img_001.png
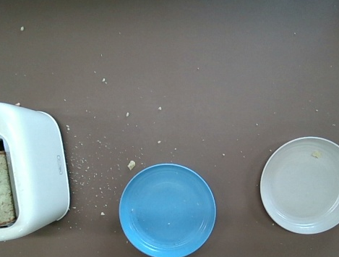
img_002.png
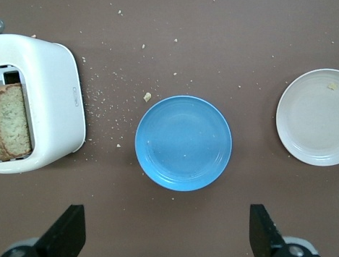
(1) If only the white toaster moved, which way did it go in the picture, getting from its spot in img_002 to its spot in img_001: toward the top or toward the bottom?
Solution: toward the bottom
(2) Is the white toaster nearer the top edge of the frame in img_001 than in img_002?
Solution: no
